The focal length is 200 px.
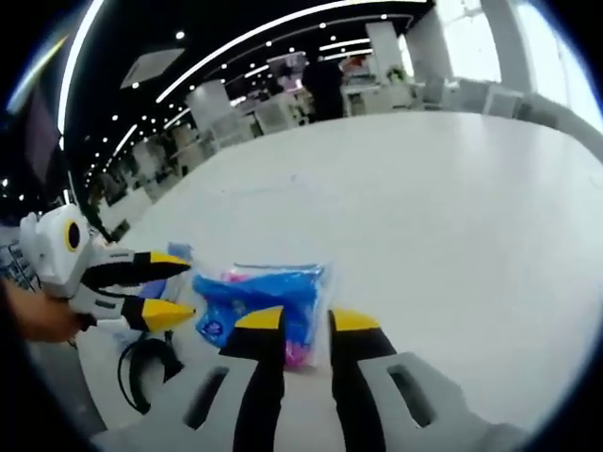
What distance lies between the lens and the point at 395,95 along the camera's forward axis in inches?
86.84

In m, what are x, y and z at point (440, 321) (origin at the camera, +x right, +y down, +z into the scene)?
(0.110, 0.081, 0.120)

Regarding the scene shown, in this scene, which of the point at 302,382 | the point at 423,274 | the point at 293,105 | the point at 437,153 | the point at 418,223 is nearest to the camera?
the point at 302,382

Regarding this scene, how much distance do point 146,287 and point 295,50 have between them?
6.047 meters

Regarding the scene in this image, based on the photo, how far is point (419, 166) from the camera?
313 millimetres

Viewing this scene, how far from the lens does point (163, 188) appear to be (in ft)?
13.872

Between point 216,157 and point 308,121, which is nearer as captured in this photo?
point 216,157

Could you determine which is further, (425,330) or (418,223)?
(418,223)

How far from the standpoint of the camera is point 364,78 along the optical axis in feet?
13.679

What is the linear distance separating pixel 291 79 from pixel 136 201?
2.817 meters

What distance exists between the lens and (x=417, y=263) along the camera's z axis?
173mm

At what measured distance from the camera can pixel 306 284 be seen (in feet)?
0.526

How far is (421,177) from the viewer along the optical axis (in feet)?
0.931

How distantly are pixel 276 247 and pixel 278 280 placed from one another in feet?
0.278

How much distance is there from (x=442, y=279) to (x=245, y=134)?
3.450m

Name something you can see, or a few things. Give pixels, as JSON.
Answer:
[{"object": "black cable", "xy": [141, 372]}]

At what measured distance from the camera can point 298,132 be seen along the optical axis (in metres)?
0.799

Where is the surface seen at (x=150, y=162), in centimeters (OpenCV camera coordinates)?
(-414.6, -159.7, 396.0)
